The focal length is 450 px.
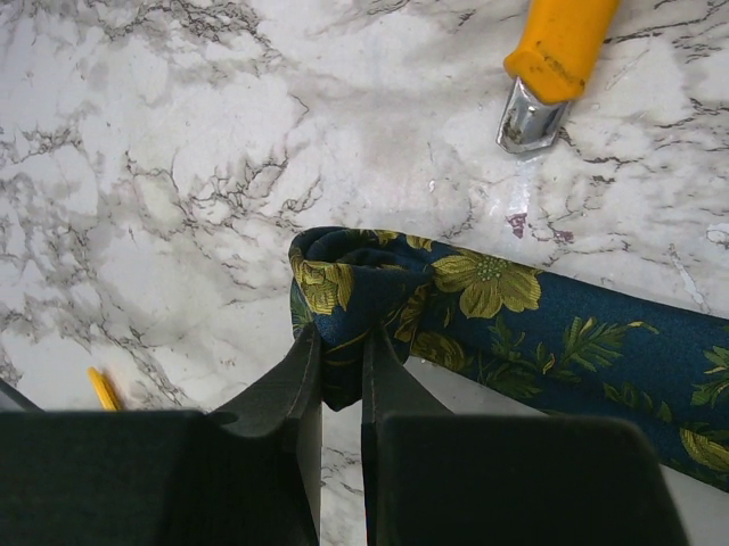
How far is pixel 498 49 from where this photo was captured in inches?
6.67

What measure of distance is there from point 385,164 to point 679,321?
124 millimetres

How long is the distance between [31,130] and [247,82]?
26.2 cm

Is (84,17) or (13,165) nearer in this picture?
(84,17)

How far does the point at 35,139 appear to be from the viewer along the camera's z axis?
0.372 metres

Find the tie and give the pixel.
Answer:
(524, 336)

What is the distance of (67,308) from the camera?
348 millimetres

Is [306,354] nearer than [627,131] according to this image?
Yes

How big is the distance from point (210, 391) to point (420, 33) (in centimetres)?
21.8

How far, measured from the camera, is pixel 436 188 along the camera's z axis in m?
0.184

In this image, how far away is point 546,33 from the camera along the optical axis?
0.462 feet

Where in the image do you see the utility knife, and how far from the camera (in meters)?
(558, 51), 0.141 meters

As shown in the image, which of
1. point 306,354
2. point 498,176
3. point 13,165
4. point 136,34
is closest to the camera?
point 306,354

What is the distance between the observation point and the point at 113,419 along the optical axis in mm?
34

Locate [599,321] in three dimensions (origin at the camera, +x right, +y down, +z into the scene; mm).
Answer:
(73, 13, 140)

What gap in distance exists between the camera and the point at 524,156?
6.51 inches

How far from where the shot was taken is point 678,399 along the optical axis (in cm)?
12.9

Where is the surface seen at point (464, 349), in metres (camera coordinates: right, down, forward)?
(0.036, 0.027, 0.170)

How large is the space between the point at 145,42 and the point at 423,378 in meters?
0.278
